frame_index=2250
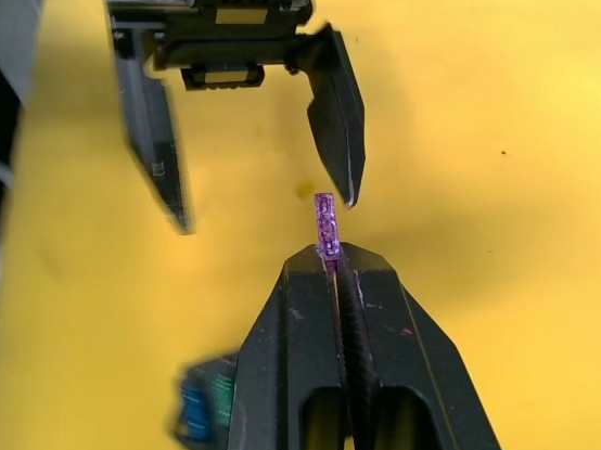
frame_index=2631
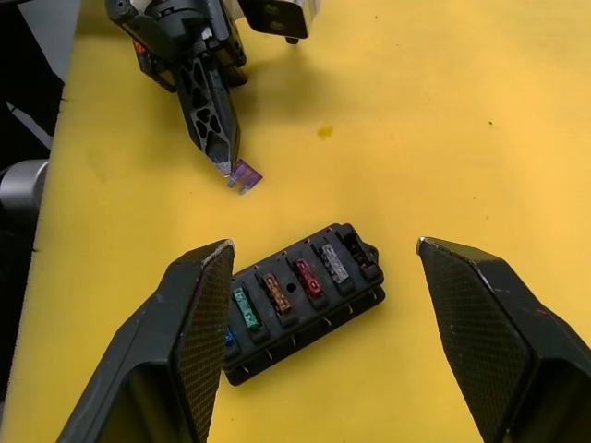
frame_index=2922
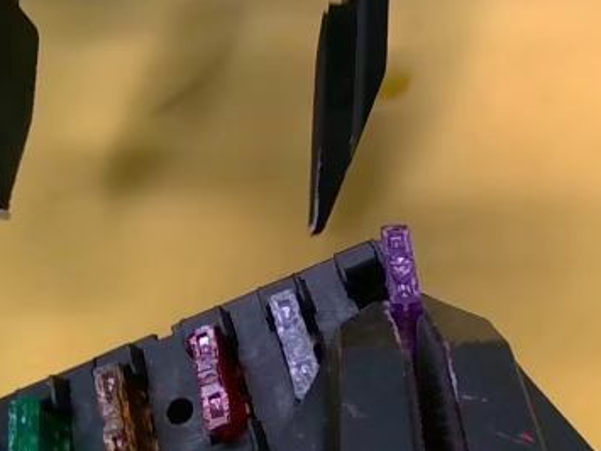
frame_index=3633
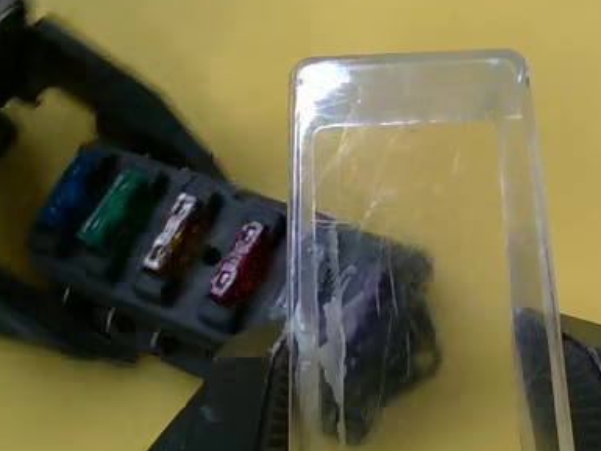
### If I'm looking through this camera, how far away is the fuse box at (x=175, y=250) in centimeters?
16.0 centimetres

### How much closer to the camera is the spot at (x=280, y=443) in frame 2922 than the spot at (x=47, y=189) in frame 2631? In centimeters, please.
15.1 centimetres

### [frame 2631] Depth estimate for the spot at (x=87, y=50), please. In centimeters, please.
26.9 centimetres

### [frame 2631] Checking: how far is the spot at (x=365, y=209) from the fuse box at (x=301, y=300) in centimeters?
7.5 centimetres

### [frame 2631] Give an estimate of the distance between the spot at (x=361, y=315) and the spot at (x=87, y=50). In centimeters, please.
27.4 centimetres

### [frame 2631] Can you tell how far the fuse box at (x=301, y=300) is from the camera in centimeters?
17.9 centimetres

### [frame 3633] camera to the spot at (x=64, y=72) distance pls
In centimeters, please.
18.7 centimetres

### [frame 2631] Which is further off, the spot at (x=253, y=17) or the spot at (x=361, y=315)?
The spot at (x=253, y=17)

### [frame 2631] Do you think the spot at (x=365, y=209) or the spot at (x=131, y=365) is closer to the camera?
The spot at (x=131, y=365)

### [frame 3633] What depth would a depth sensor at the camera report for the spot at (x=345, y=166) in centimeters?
10.6 centimetres

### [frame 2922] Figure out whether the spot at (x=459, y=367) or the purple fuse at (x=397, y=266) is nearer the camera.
The spot at (x=459, y=367)

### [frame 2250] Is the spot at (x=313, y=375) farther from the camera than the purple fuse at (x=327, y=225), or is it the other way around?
The purple fuse at (x=327, y=225)

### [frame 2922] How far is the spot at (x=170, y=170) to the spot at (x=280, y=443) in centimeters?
12.5 centimetres

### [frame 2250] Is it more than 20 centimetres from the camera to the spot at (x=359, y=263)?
Nope

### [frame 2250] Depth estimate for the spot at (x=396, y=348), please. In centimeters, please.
6.5 centimetres

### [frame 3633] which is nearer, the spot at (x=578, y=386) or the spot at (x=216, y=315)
The spot at (x=578, y=386)

